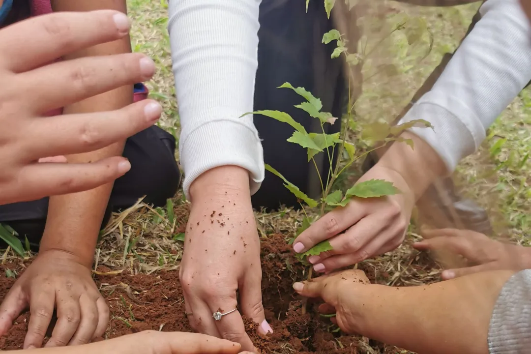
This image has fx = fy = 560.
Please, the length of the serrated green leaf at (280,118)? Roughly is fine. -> 7 centimetres
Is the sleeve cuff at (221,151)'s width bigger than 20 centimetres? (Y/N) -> N
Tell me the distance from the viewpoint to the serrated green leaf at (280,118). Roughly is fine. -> 58 centimetres
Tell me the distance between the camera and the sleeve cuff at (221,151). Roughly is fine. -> 67 centimetres
